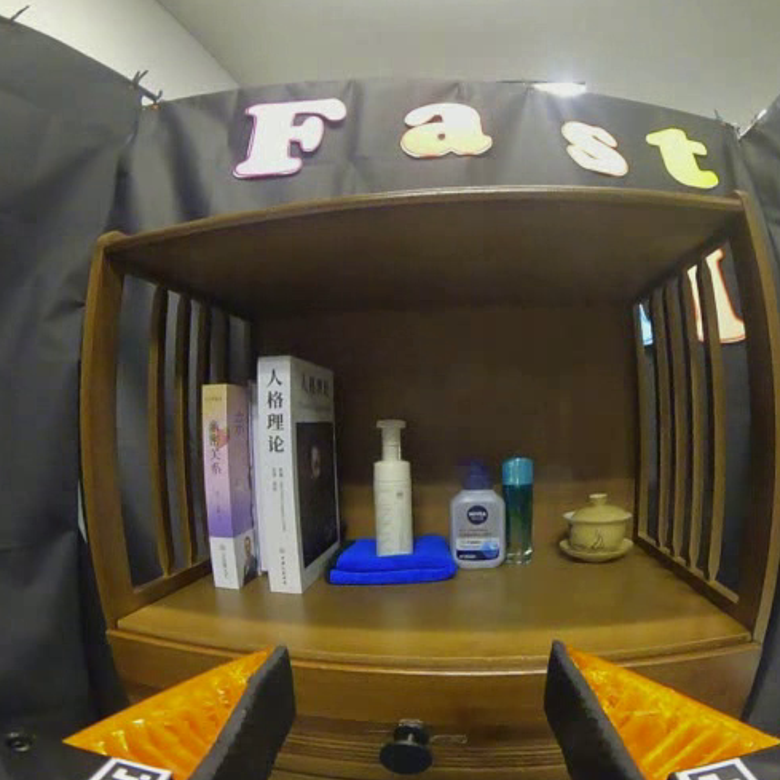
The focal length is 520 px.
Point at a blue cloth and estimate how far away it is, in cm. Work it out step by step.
Pixel: (366, 568)
Edges: (334, 564), (452, 556)
Size in the image = √((452 − 334)² + (564 − 556)²) = 118 px
Real size ≈ 12.5 cm
Distance = focal length × real size / size in the image = 520 × 12.5 / 118 = 55.1 cm
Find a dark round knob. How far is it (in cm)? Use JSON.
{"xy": [409, 756], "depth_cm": 31.4}
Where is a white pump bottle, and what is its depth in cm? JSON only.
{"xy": [394, 472], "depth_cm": 59.3}
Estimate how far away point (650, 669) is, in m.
0.330
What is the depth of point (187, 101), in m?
1.068
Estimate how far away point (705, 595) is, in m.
0.418
